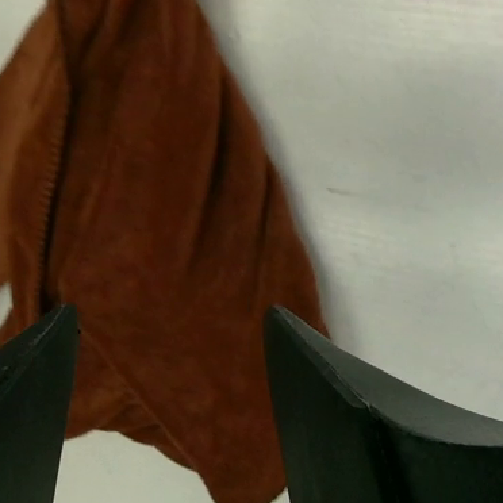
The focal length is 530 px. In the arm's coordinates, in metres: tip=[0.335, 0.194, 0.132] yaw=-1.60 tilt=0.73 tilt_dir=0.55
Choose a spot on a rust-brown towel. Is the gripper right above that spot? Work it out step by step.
Rust-brown towel: pixel (107, 183)
Where the gripper would land: (276, 235)
Error right in the picture ~ -0.082 m
Error up in the picture ~ 0.021 m
Picture right, in the arm's axes = (cos(yaw), sin(yaw)) = (cos(-1.60), sin(-1.60)) = (-0.029, -1.000)
Picture up, in the arm's axes = (-sin(yaw), cos(yaw)) = (1.000, -0.029)
Move = error right * picture right + error up * picture up = -0.082 * (-0.029, -1.000) + 0.021 * (1.000, -0.029) = (0.023, 0.081) m
Target = tip + move = (0.335, 0.194) + (0.023, 0.081) = (0.358, 0.275) m
Length of the move = sqrt(0.023**2 + 0.081**2) = 0.084 m
Lined up (within 0.02 m)? 0.084 >= 0.02, so no
